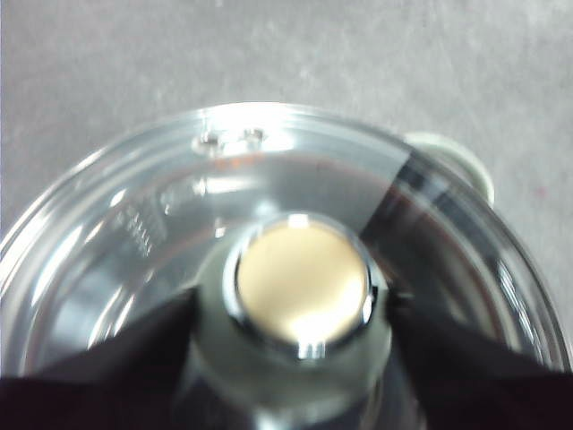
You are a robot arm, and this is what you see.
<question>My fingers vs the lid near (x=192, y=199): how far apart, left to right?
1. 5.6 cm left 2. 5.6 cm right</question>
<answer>1</answer>
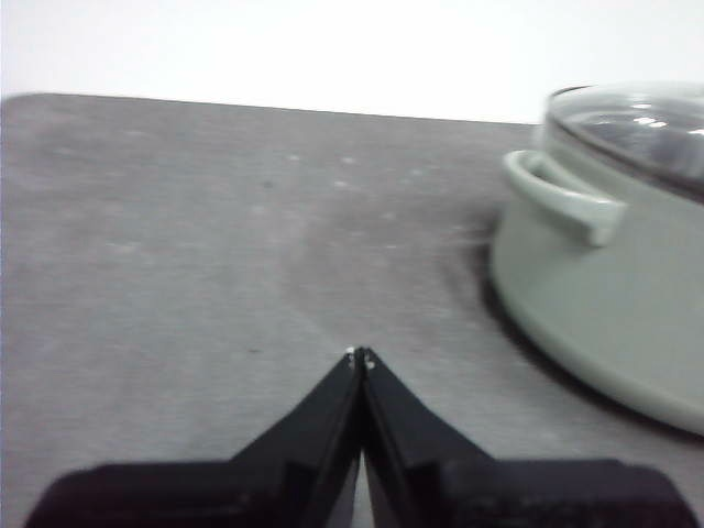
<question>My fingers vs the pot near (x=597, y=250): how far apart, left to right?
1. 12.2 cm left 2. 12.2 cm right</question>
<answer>2</answer>
